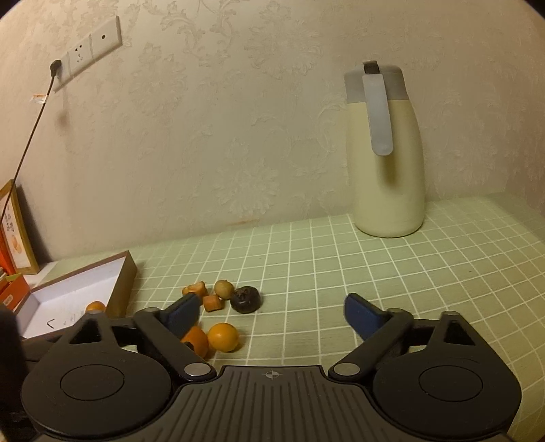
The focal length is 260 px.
[request] If held right in front of the wrist camera, which would block more of the view, the orange fruit at column 222, row 335 or the cream thermos jug?
[reply] the cream thermos jug
[request] To stop the cream thermos jug from being pushed sideways into the orange fruit at column 222, row 335, which side of the cream thermos jug should a stopper go on, right or left, as the camera sees it?
[reply] left
[request] Suppose the length of the dark fruit at column 245, row 300 minus the length of the cream thermos jug came out below zero. Must something have gone wrong?
[reply] no
[request] In the camera image, the orange fruit at column 222, row 335 is present on which side of the cream thermos jug: right or left?
[reply] left
[request] Printing this photo line by line beginning at the top, would the cream thermos jug start printing earlier than the orange fruit at column 222, row 335?
[reply] yes
